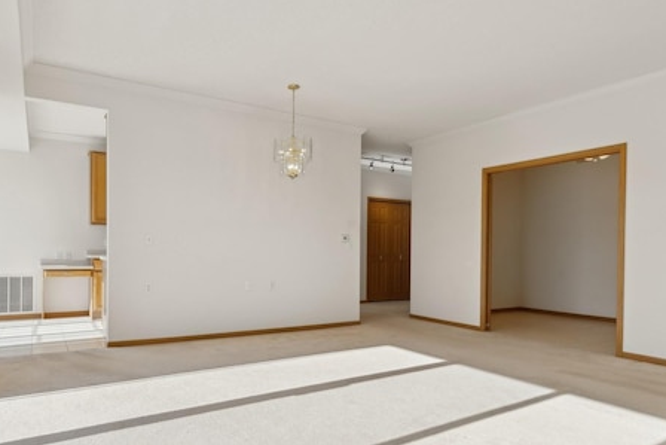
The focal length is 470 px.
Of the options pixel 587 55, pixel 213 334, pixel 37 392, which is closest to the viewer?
pixel 37 392

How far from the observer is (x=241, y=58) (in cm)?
435

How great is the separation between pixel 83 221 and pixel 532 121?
6425 mm

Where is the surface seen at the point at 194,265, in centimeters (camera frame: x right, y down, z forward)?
(-165, 51, 536)

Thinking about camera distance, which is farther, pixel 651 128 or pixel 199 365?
pixel 651 128

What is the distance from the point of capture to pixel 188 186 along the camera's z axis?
536 cm

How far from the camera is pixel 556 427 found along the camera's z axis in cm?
303

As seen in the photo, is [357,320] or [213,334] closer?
[213,334]

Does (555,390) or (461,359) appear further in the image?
(461,359)

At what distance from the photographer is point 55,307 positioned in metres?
6.43

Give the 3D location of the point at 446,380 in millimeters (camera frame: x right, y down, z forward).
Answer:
(935, 1322, 3996)

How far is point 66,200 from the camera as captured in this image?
21.9 feet

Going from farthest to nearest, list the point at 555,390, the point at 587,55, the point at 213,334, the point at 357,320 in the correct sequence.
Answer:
the point at 357,320 > the point at 213,334 > the point at 587,55 > the point at 555,390

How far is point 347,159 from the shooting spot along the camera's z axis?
22.4ft

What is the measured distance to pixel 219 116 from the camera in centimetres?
566

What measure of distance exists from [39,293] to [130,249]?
8.69ft

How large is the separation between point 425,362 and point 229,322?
7.84ft

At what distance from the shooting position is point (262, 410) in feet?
10.2

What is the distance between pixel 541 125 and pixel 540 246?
349 centimetres

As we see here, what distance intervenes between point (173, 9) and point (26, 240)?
4.77m

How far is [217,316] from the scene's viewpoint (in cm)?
552

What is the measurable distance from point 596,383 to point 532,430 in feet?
4.95

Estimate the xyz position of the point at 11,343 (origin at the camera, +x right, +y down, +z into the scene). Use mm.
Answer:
(-3581, 1339, 4794)
